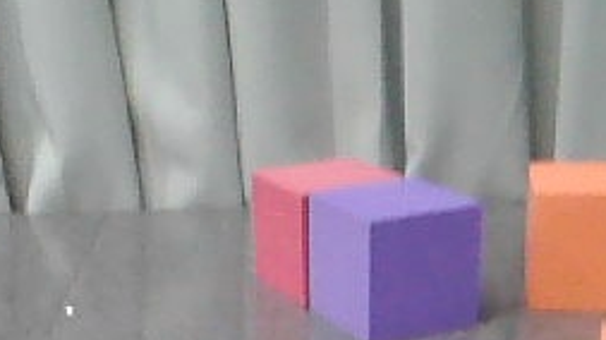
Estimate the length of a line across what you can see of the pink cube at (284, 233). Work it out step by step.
Real span ≈ 7.5 cm
Edge pixels: (256, 274), (337, 159)
Apparent span = √((337 − 256)² + (274 − 159)²) = 141 px
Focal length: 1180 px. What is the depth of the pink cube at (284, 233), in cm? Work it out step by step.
Distance from the camera = focal length × real span / apparent span = 1180 × 7.5 / 141 = 62.8 cm
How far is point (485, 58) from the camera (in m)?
0.746
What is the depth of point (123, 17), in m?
0.775
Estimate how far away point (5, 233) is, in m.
0.758
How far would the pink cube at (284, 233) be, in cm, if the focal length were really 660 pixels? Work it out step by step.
Distance from the camera = focal length × real span / apparent span = 660 × 7.5 / 141 = 35.1 cm
